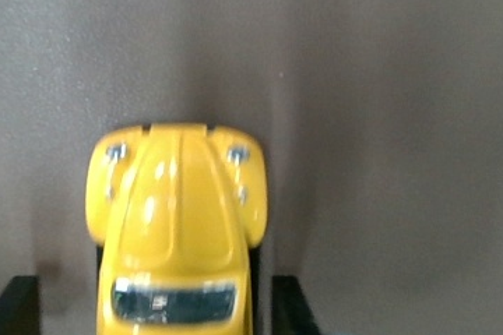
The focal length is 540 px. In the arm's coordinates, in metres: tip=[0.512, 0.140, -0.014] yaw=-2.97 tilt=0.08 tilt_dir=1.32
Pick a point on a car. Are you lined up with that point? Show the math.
Car: pixel (178, 282)
Where the gripper would land: (154, 297)
Offset right in the picture ~ 0.010 m
Offset up in the picture ~ 0.026 m
Picture right, in the arm's axes = (cos(yaw), sin(yaw)) = (cos(-2.97), sin(-2.97)) = (-0.985, -0.171)
Picture up, in the arm's axes = (-sin(yaw), cos(yaw)) = (0.171, -0.985)
Move = offset right * picture right + offset up * picture up = 0.010 * (-0.985, -0.171) + 0.026 * (0.171, -0.985) = (-0.005, -0.027) m
New position = tip + move = (0.512, 0.140) + (-0.005, -0.027) = (0.507, 0.113) m
Length of the move = sqrt((-0.005)**2 + (-0.027)**2) = 0.027 m
Lined up (within 0.02 m)? 0.027 >= 0.02, so no
